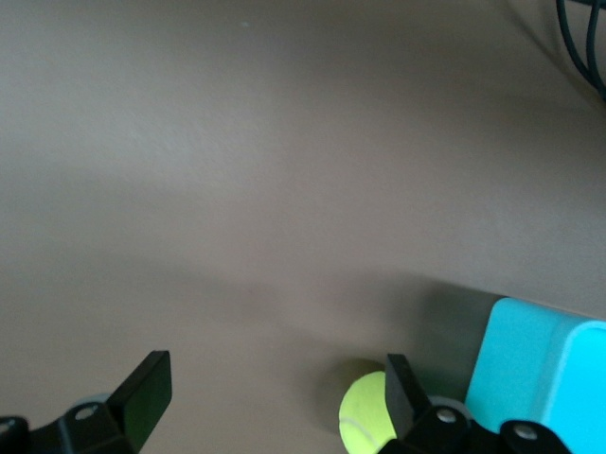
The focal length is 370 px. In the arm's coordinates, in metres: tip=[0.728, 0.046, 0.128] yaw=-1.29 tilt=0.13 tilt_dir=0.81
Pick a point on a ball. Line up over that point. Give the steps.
Ball: at (370, 427)
Going straight down, the gripper lands at: (301, 302)
Offset right in the image ~ 0.049 m
Offset up in the image ~ -0.073 m
Image right, in the arm's axes = (cos(yaw), sin(yaw)) = (cos(-1.29), sin(-1.29)) = (0.277, -0.961)
Image up, in the arm's axes = (-sin(yaw), cos(yaw)) = (0.961, 0.277)
Move = offset right * image right + offset up * image up = 0.049 * (0.277, -0.961) + (-0.073) * (0.961, 0.277) = (-0.057, -0.067) m
New position = tip + move = (0.728, 0.046) + (-0.057, -0.067) = (0.671, -0.021) m
Distance to move = sqrt((-0.057)**2 + (-0.067)**2) = 0.088 m
Lined up to begin with (within 0.02 m)? 0.088 >= 0.02, so no
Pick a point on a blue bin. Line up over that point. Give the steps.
Blue bin: at (535, 378)
Going straight down, the gripper lands at: (301, 302)
Offset right in the image ~ 0.141 m
Offset up in the image ~ -0.030 m
Image right, in the arm's axes = (cos(yaw), sin(yaw)) = (cos(-1.29), sin(-1.29)) = (0.277, -0.961)
Image up, in the arm's axes = (-sin(yaw), cos(yaw)) = (0.961, 0.277)
Move = offset right * image right + offset up * image up = 0.141 * (0.277, -0.961) + (-0.030) * (0.961, 0.277) = (0.010, -0.144) m
New position = tip + move = (0.728, 0.046) + (0.010, -0.144) = (0.738, -0.098) m
Distance to move = sqrt(0.010**2 + (-0.144)**2) = 0.144 m
Lined up to begin with (within 0.02 m)? 0.144 >= 0.02, so no
